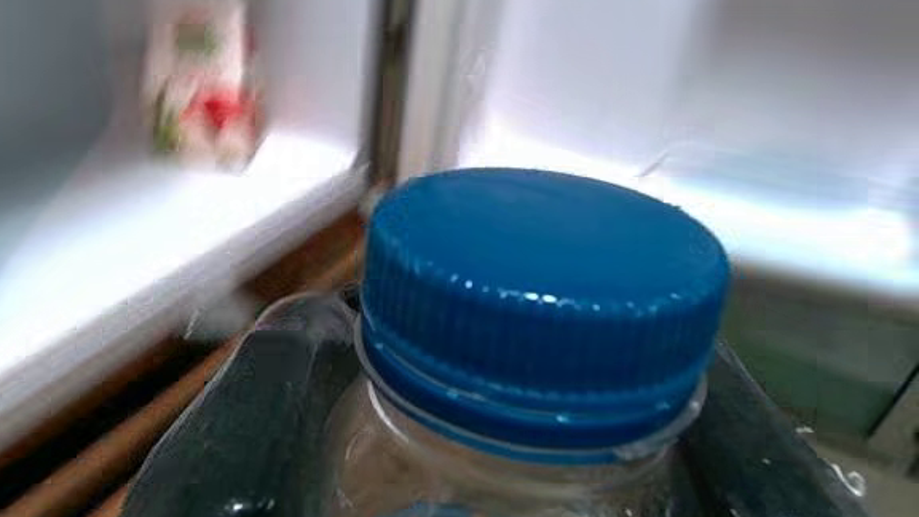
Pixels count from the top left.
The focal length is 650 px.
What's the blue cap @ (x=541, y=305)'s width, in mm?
33 millimetres
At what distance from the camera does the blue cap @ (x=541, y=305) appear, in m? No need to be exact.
0.05 metres
